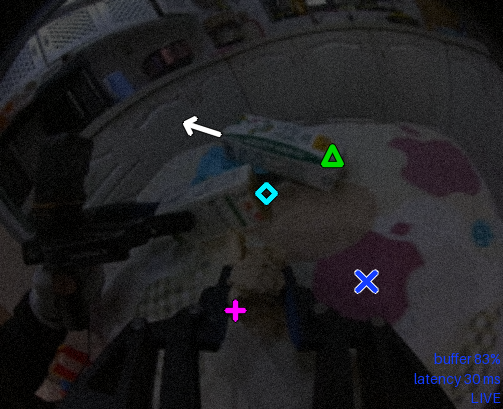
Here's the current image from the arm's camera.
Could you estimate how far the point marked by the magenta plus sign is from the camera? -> About 9.0 cm.
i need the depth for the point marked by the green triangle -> 15.0 cm.
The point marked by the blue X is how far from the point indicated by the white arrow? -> 97.6 cm or so.
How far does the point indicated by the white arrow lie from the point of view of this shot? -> 82.0 cm, roughly.
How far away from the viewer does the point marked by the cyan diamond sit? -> Looks like 20.7 cm.
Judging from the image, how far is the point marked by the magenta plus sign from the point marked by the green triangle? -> About 14.1 cm.
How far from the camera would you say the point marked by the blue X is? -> About 11.2 cm.
